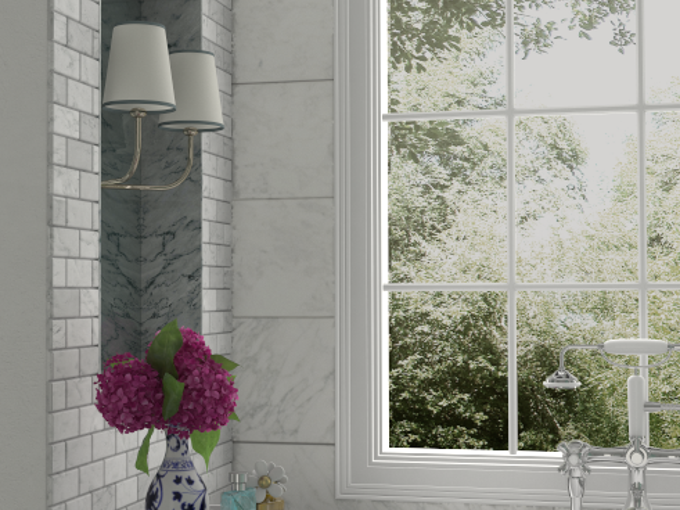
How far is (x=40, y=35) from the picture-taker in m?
2.67

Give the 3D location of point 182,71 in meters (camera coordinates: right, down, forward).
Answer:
(-0.43, -0.50, 3.34)

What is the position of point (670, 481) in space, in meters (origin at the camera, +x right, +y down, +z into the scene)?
(0.95, 0.65, 3.50)

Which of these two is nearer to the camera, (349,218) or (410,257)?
(349,218)

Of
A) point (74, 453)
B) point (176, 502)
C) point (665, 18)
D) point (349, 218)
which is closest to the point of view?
point (176, 502)

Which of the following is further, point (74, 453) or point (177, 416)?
point (74, 453)

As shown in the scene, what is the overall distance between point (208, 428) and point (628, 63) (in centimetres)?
660

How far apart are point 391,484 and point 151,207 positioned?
1.09 m

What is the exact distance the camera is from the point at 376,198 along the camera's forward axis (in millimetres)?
3722

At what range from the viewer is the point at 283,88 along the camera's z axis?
380 centimetres

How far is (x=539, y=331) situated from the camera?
340 inches

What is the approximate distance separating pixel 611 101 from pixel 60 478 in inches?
260

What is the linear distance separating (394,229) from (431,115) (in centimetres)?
519

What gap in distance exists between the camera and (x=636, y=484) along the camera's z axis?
132 inches

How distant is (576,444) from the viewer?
3.38 m

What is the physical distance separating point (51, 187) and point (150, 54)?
0.50 metres

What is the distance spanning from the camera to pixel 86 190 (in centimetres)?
282

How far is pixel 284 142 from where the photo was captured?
3798 mm

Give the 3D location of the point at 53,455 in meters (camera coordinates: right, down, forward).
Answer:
(-0.62, 0.43, 2.64)

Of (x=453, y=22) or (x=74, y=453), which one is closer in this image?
(x=74, y=453)

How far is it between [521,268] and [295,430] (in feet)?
16.8

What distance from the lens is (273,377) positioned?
3785 millimetres

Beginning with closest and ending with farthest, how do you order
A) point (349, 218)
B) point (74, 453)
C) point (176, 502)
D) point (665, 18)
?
point (176, 502)
point (74, 453)
point (349, 218)
point (665, 18)
